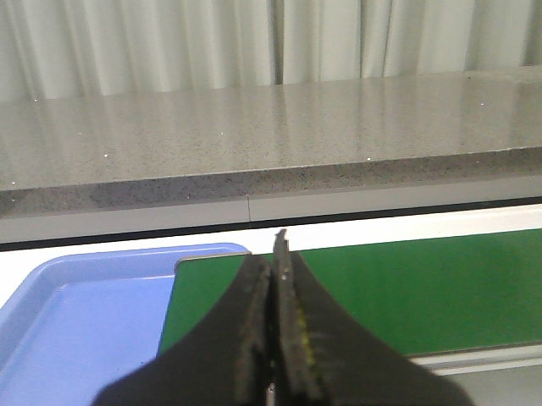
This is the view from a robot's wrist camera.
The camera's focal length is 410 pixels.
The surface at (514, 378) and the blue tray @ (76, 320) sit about 41.9 centimetres from each other.
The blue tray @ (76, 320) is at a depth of 45.1 centimetres.
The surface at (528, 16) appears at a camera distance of 113.2 centimetres.
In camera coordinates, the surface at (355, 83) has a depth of 109.0 centimetres.
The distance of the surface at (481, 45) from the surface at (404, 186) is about 76.8 centimetres.
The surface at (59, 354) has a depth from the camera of 40.8 centimetres.
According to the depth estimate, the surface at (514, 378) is 32.5 centimetres from the camera.
